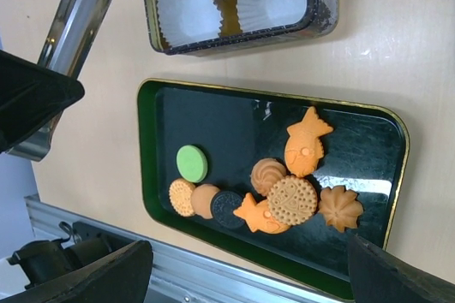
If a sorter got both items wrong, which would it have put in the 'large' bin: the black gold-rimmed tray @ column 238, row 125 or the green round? the green round
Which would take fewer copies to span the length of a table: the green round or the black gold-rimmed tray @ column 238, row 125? the black gold-rimmed tray
